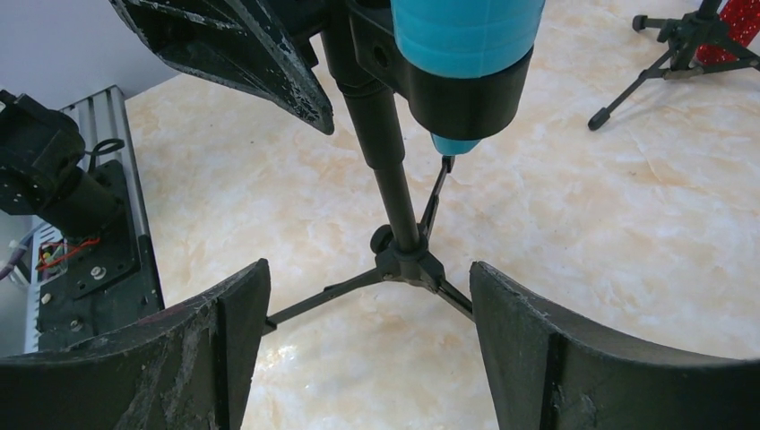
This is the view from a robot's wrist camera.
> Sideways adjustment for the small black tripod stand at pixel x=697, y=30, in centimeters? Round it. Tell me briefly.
30 centimeters to the right or so.
